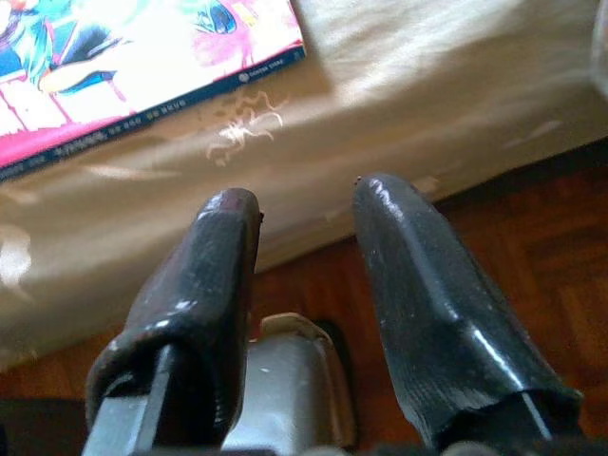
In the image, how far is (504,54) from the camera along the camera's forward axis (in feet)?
0.647

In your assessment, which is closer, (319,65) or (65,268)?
(319,65)

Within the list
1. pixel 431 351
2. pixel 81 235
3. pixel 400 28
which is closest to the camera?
pixel 431 351

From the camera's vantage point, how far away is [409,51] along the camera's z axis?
0.646ft

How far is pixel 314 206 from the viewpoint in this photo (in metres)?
0.255

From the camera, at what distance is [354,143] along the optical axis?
218 mm

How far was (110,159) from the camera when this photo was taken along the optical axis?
21.4 centimetres

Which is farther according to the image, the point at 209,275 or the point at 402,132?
the point at 402,132

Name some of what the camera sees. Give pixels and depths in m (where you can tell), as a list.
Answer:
- wooden floor (533, 256)
- comic book (123, 66): 0.209 m

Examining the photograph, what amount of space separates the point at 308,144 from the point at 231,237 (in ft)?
0.504

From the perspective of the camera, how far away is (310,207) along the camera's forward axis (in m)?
0.255

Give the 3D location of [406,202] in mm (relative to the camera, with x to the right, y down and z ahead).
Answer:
(21, -4, 75)

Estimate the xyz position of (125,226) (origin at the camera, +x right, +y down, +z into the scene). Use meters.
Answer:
(-0.107, 0.001, 0.231)

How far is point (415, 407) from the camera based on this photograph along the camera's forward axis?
0.065 m

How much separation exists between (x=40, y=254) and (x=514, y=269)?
655mm

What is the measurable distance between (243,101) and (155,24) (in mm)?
65

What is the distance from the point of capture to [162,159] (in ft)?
0.696

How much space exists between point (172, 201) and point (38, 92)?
96mm
